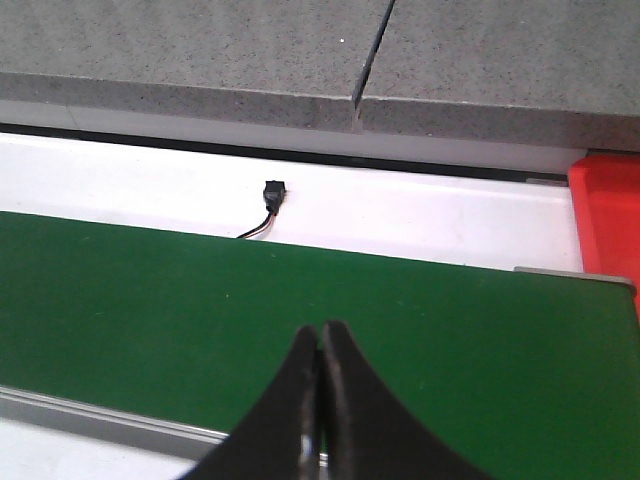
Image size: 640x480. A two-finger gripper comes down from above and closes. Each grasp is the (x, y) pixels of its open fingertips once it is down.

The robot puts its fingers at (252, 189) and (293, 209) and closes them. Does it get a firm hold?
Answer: Yes

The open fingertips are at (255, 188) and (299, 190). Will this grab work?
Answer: Yes

